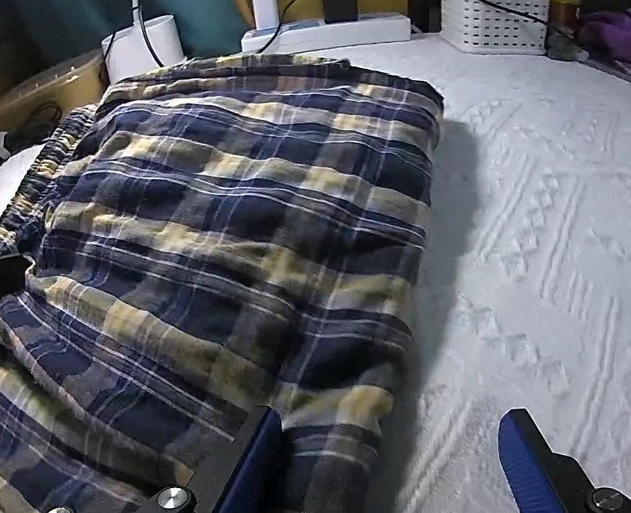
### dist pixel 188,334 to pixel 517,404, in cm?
11.1

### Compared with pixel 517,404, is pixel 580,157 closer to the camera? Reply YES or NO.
NO

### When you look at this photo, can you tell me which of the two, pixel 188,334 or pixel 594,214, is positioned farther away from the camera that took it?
pixel 594,214

